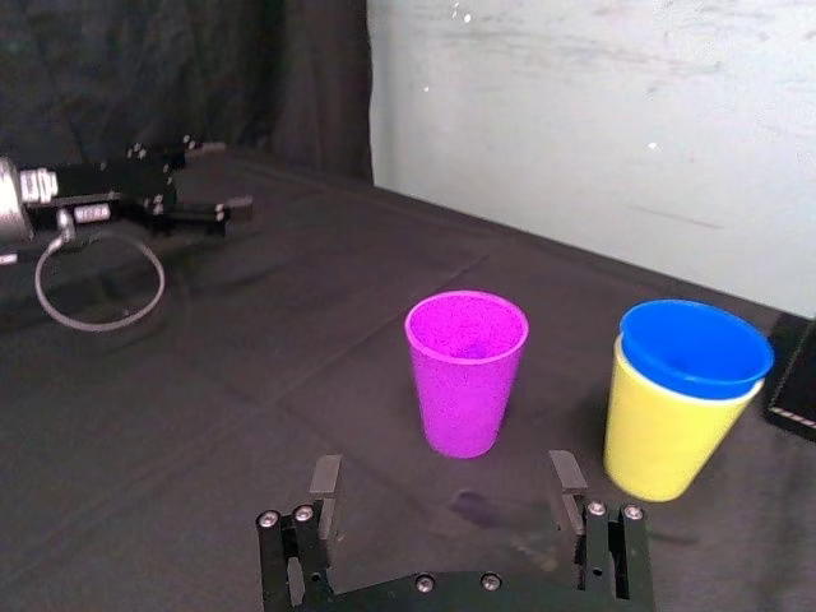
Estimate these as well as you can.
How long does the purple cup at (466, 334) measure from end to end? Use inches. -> 4
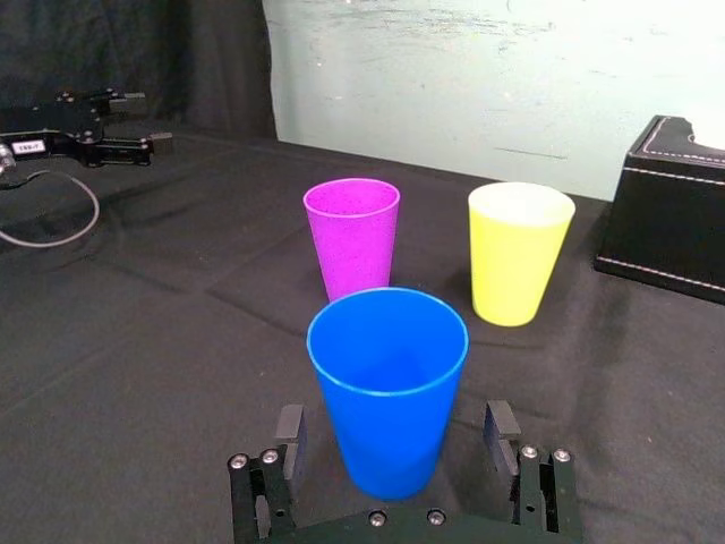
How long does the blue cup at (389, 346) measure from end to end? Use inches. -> 4
